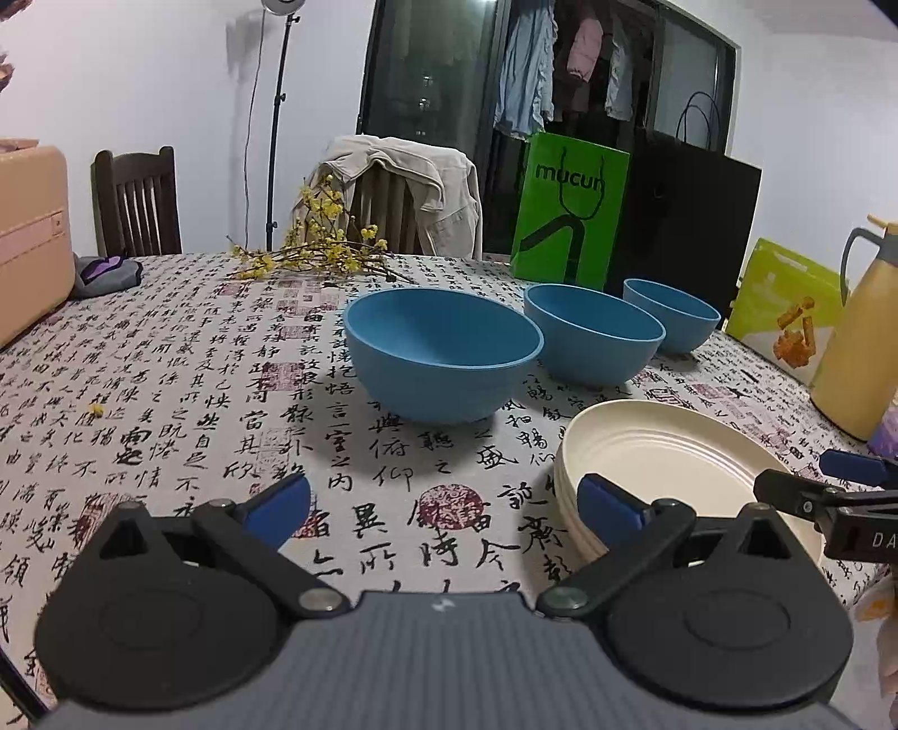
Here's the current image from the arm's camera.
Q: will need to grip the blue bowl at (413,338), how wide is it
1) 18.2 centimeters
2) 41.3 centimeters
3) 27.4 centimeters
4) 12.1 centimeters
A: 4
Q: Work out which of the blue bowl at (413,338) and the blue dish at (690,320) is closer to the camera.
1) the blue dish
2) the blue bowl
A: 2
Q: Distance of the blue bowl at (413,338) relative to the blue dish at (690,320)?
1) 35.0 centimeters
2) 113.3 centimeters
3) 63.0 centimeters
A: 1
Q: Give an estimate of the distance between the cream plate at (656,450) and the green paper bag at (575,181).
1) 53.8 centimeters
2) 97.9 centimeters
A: 1
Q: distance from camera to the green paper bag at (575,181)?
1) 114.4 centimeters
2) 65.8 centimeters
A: 2
